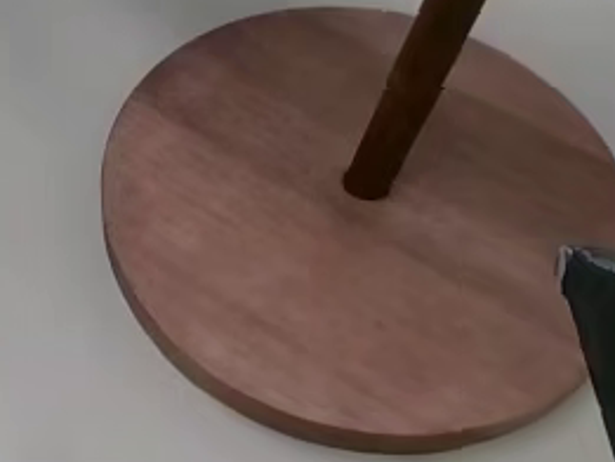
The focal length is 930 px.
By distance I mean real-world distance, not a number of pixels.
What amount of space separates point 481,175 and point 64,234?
108 mm

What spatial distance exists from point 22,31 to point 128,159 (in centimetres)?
6.7

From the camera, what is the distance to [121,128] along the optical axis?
0.790 feet

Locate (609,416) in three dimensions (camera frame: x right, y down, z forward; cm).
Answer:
(2.9, 1.8, 9.9)

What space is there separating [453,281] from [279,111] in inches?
2.55

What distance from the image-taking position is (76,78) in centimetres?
26.2

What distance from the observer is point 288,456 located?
20.7cm

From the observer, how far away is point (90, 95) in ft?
0.851

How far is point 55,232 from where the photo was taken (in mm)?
231

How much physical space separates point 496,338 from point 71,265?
4.00 inches

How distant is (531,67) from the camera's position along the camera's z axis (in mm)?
293

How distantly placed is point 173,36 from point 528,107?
10.4 cm

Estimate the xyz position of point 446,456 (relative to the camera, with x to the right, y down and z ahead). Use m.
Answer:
(0.030, 0.049, 0.214)

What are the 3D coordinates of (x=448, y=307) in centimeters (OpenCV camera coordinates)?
(3.2, 1.8, 22.5)

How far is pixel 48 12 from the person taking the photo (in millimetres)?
276

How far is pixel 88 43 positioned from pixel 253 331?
11.1 centimetres

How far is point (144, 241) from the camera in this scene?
0.222m

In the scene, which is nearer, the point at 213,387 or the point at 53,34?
the point at 213,387

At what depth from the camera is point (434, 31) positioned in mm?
198
